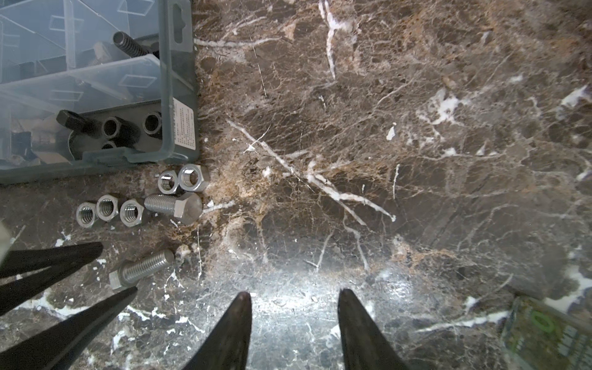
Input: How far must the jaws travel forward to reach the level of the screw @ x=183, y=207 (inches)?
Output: 4
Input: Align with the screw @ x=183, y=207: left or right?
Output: left
